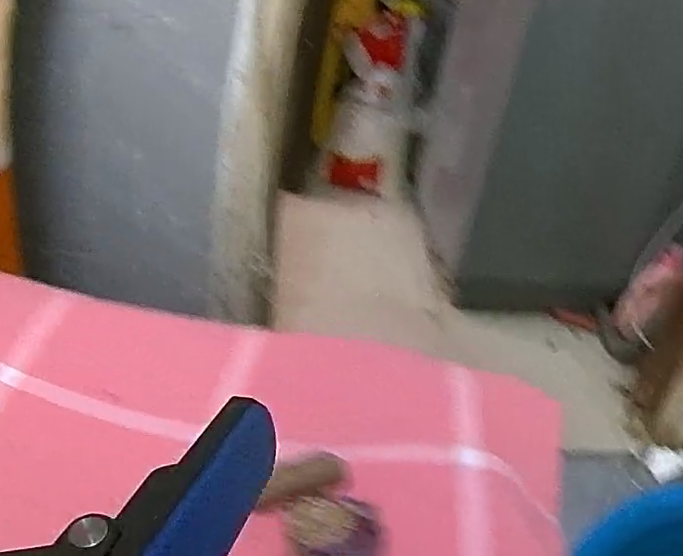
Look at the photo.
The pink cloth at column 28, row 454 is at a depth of 22 cm.
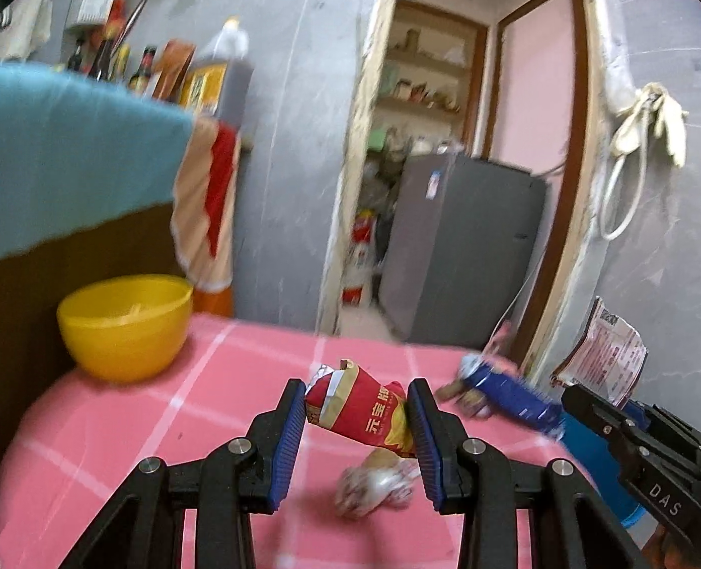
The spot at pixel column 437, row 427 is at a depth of 8 cm.
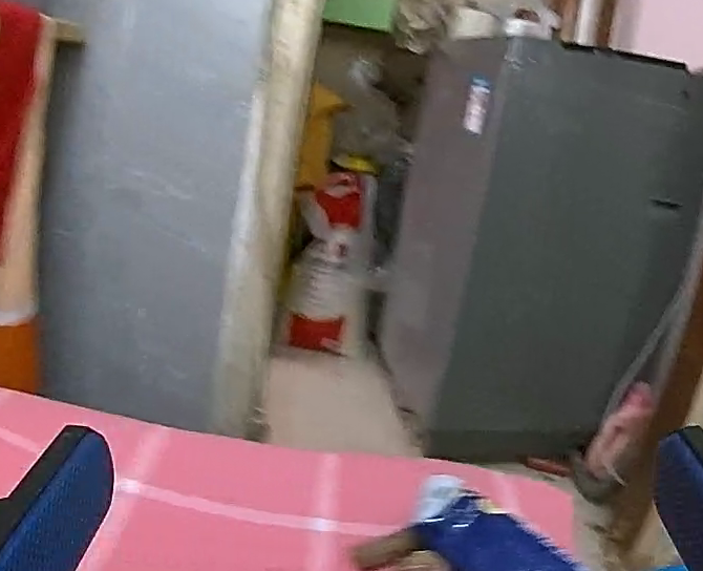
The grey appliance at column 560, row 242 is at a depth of 115 cm.
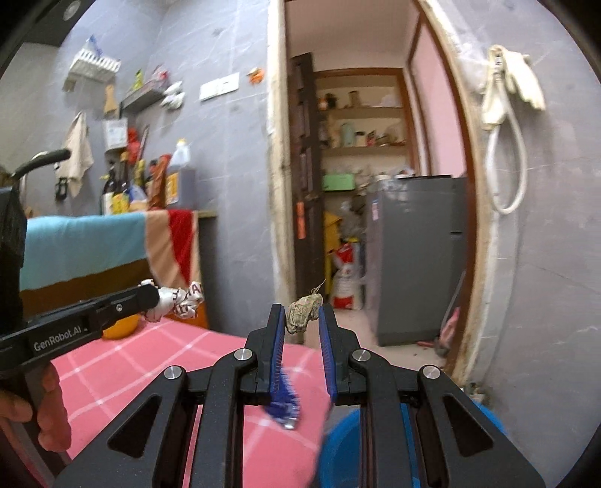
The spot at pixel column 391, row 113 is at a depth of 167 cm.
